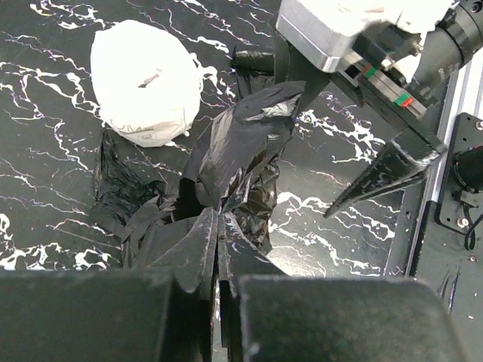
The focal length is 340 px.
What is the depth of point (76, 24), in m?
0.504
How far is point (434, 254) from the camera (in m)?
0.488
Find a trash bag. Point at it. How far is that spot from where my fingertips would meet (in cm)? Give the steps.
Where the fingertips would meet: pixel (216, 217), depth ≈ 14.9 cm
Trash bag: pixel (146, 78), depth ≈ 40.0 cm
Ahead = object depth − fingertip depth = 40.0 − 14.9 = 25.1 cm
Right of the fingertips ≈ -8.7 cm
Down from the fingertips ≈ -13.3 cm
Total distance = √(ahead² + right² + down²) = √(25.1² + (-8.7)² + (-13.3)²) = 29.7 cm
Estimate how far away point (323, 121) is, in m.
0.520
